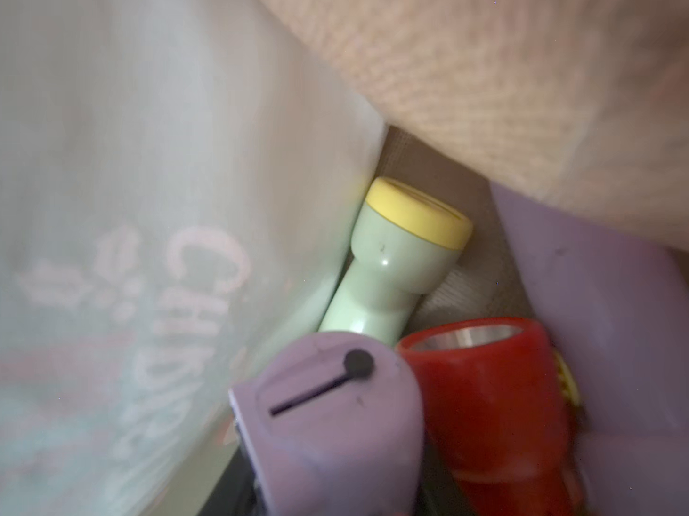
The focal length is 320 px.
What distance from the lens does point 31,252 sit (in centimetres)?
5.8

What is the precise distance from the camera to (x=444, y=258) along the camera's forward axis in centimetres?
13.4

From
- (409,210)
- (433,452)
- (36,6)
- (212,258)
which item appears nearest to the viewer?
(36,6)

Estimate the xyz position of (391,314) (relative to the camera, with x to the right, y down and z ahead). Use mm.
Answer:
(20, 23, 143)

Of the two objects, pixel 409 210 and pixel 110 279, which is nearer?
pixel 110 279

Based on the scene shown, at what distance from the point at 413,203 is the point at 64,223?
108 millimetres

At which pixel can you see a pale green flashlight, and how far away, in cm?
(391, 269), 13.3 cm

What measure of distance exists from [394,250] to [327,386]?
75 mm

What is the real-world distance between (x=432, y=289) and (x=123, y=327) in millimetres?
114

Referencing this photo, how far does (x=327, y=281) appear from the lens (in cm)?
14.5

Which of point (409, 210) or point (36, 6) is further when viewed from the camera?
point (409, 210)

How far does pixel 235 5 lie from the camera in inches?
2.58

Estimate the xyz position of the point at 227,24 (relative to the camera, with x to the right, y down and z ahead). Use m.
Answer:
(-0.025, -0.047, 0.066)

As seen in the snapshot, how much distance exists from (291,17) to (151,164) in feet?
0.14

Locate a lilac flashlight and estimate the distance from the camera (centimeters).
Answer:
(327, 409), 6.2 centimeters

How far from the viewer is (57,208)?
0.191 ft

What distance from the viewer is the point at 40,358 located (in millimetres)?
67

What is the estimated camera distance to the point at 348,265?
0.15 meters

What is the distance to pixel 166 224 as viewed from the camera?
0.251 feet
